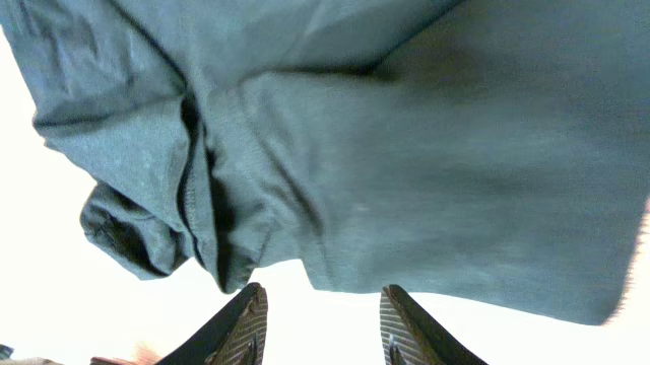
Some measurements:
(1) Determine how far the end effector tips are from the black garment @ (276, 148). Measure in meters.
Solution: 0.103 meters
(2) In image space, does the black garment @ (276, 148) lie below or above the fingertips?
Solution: above
